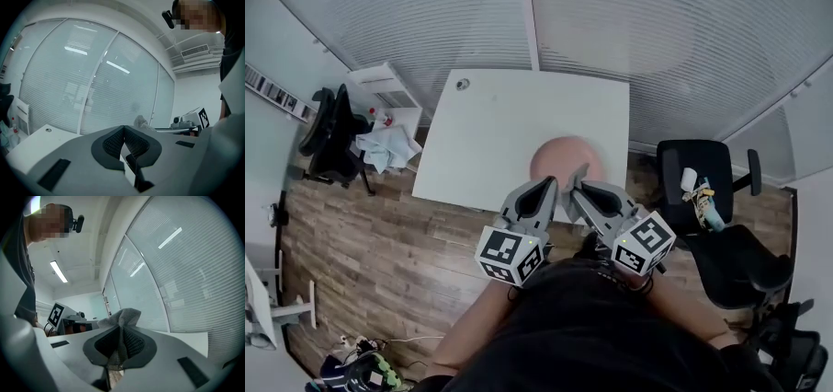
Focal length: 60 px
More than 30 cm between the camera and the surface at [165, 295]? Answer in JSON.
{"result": true}

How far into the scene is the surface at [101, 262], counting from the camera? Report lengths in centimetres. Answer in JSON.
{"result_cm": 231.0}

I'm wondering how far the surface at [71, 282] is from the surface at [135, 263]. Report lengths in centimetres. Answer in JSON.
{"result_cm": 381.1}

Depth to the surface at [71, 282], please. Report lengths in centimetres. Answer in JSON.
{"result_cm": 271.6}

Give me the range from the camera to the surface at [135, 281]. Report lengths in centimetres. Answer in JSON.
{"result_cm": 85.2}

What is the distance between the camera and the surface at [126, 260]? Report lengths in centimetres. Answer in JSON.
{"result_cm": 92.6}

